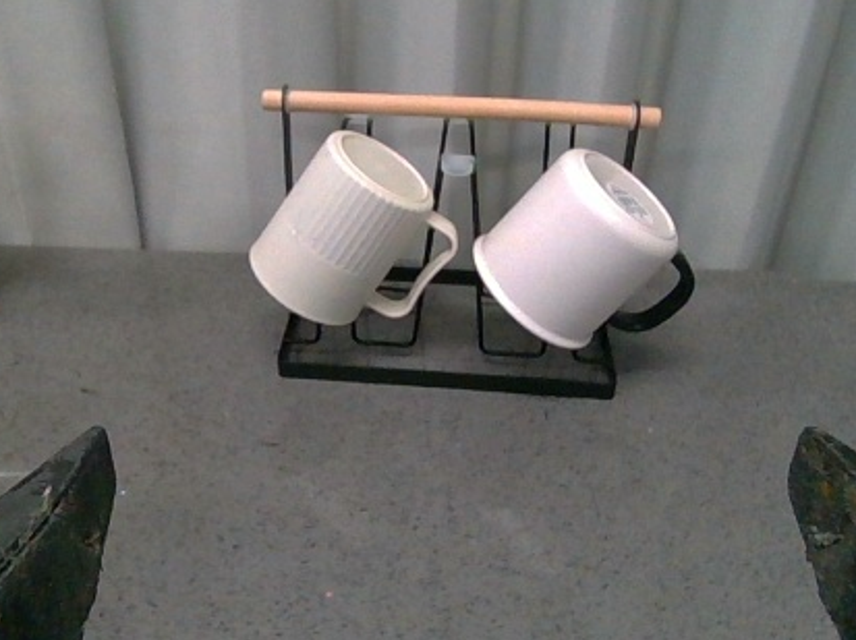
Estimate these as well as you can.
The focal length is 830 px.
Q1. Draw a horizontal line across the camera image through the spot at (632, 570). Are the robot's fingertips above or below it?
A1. above

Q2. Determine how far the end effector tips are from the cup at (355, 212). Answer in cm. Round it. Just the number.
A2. 38

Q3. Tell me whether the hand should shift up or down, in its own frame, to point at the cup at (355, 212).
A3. down

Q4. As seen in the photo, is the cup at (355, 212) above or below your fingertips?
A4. above

